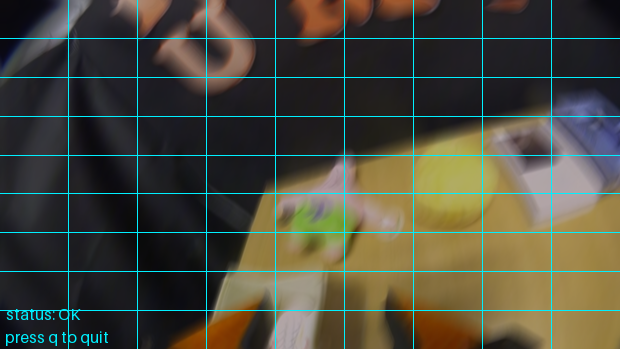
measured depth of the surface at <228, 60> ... 71.0 centimeters
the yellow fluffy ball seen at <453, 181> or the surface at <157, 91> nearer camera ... the yellow fluffy ball seen at <453, 181>
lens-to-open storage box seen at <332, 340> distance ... 28.9 centimeters
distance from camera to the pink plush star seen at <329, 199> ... 55.5 centimeters
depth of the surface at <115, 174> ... 80.0 centimeters
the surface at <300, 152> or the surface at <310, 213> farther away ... the surface at <300, 152>
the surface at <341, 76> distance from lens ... 68.3 centimeters
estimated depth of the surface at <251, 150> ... 100.0 centimeters
